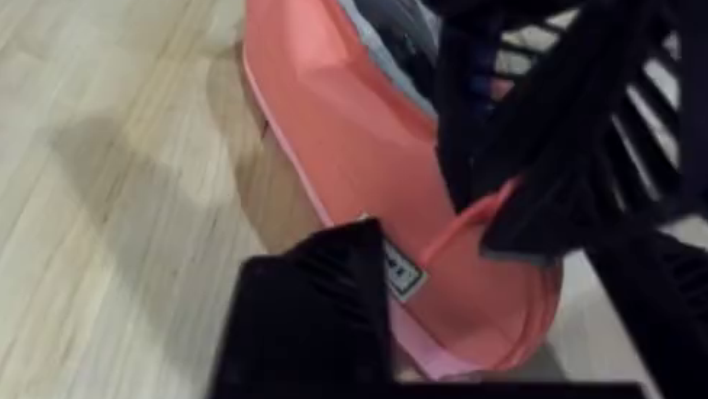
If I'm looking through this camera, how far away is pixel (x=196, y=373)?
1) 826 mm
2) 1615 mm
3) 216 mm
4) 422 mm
3
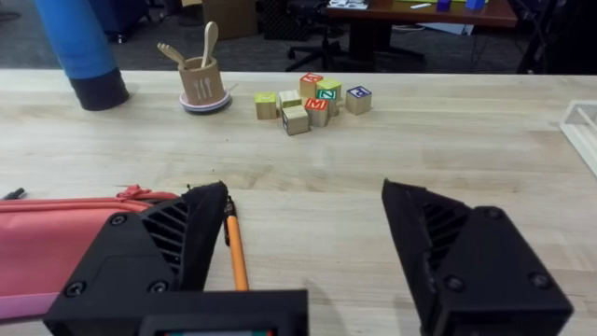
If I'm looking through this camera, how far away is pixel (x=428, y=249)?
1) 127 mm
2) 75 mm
1
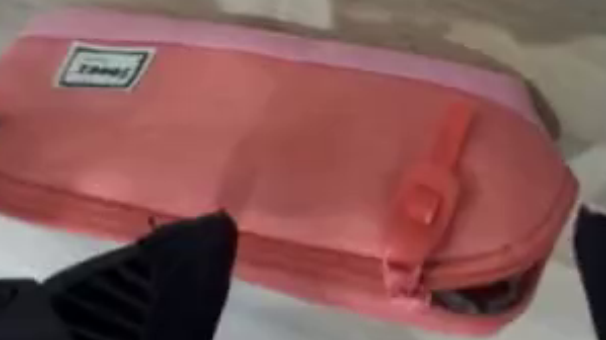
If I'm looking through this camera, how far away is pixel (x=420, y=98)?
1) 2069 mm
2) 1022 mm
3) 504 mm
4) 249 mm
4
